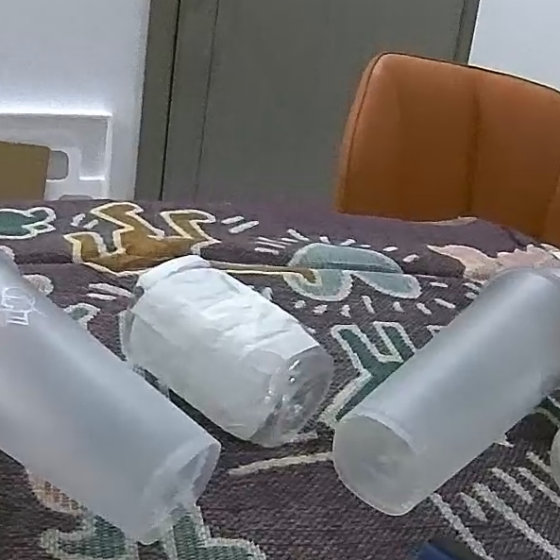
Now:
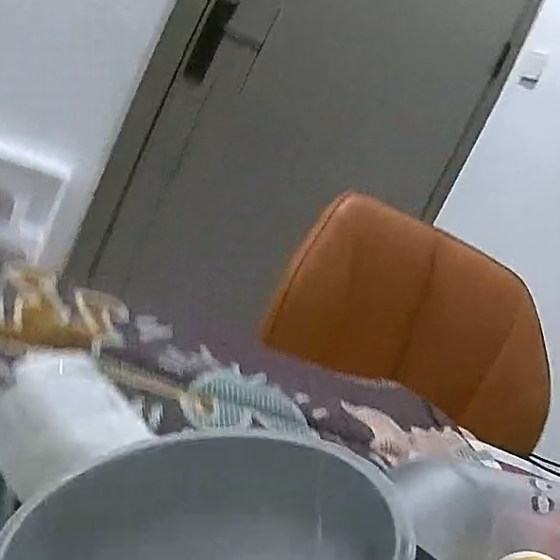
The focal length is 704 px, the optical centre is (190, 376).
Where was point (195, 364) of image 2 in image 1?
[288, 243]
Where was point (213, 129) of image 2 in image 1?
[232, 31]
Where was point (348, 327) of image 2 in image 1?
[415, 177]
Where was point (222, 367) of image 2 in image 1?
[312, 241]
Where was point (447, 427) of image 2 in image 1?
[530, 245]
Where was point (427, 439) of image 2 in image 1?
[513, 260]
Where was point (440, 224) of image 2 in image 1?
[474, 62]
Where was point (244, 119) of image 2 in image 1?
[258, 13]
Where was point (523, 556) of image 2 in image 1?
out of view
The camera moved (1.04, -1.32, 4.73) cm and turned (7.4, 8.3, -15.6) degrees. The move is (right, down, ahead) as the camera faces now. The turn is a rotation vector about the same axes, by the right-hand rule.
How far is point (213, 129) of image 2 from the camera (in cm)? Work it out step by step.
Match in image 1: (232, 31)
Lens distortion: too large to triangulate
Depth by eye ≈ 169.9 cm
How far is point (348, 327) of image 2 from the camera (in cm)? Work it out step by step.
Match in image 1: (415, 177)
Lens distortion: too large to triangulate
Depth by eye ≈ 88.9 cm
